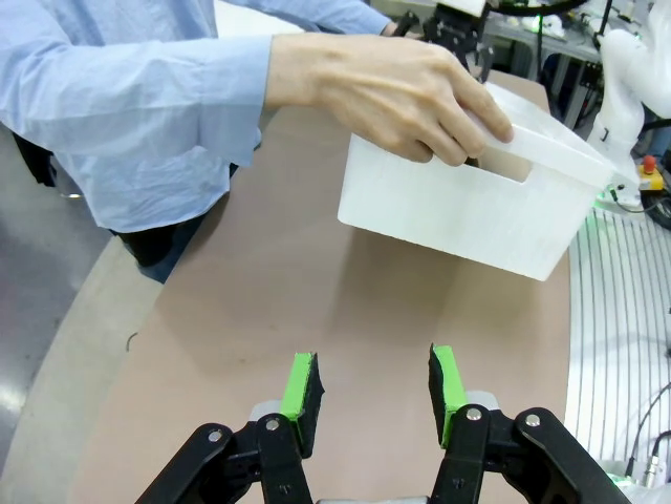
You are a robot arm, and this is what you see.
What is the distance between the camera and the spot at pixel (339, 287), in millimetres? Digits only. 535
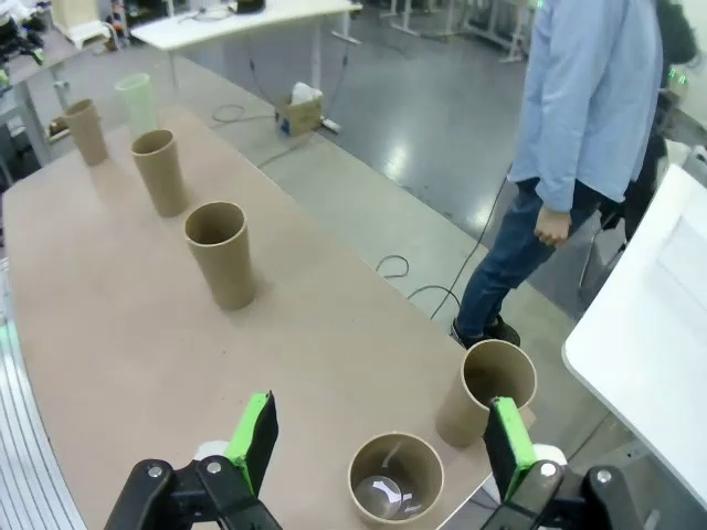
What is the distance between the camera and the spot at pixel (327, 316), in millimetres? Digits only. 598
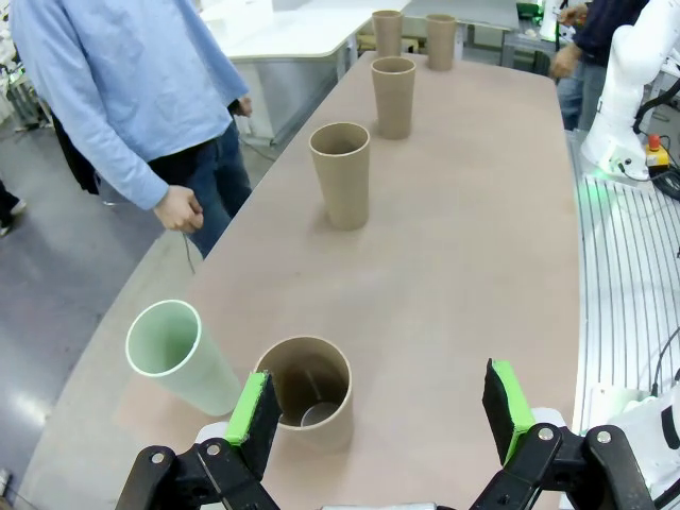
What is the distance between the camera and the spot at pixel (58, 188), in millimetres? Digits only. 2547
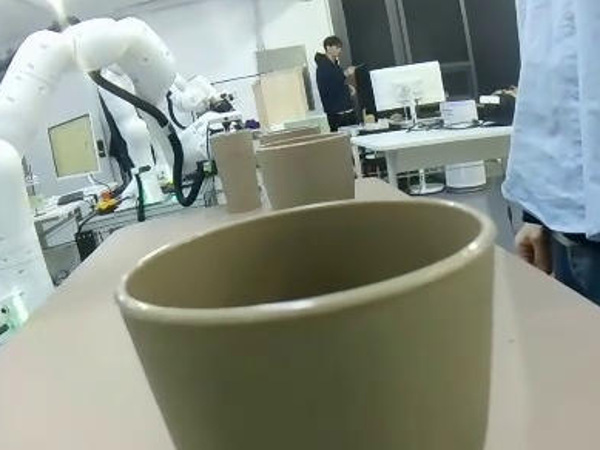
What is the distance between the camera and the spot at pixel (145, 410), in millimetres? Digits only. 384
